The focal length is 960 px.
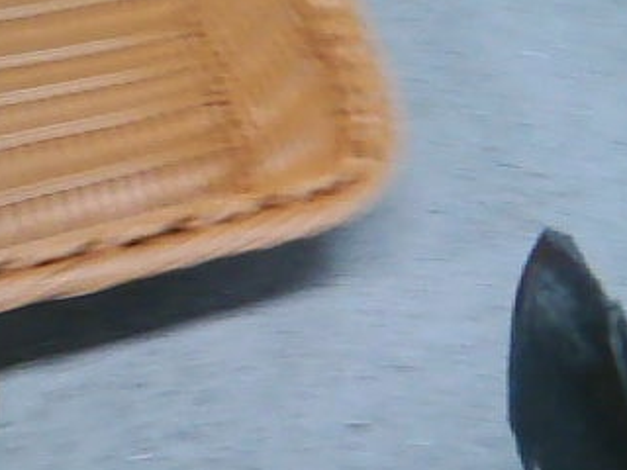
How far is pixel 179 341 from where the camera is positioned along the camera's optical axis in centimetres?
30.1

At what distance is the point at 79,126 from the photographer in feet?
1.069

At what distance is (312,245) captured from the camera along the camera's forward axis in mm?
322

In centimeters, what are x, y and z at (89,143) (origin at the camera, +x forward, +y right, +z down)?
(32.2, -7.6, -3.1)

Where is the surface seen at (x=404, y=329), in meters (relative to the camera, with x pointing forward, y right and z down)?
(0.309, 0.029, 0.030)

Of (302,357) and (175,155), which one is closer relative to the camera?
(302,357)

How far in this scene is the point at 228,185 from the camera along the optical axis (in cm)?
31.8

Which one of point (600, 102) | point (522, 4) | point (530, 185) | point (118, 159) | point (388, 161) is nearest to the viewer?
point (388, 161)

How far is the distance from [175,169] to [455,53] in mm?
127

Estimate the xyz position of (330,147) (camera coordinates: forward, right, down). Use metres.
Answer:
(0.276, 0.005, -0.025)

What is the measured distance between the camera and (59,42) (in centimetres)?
34.6

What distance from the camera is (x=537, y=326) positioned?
10.7 cm

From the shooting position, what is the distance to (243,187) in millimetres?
314

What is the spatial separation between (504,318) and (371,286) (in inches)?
1.70

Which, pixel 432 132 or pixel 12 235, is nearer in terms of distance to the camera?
pixel 12 235

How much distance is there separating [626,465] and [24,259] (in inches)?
7.03

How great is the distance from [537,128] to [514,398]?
10.20 inches

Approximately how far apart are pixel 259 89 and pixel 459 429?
0.124m

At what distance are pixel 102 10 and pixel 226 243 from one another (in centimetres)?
15.0

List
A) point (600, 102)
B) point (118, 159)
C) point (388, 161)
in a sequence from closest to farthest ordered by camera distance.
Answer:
point (388, 161), point (118, 159), point (600, 102)

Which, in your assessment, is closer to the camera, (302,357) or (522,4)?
(302,357)

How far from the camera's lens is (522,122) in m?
0.360

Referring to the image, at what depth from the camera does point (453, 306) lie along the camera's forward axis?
31.6 centimetres
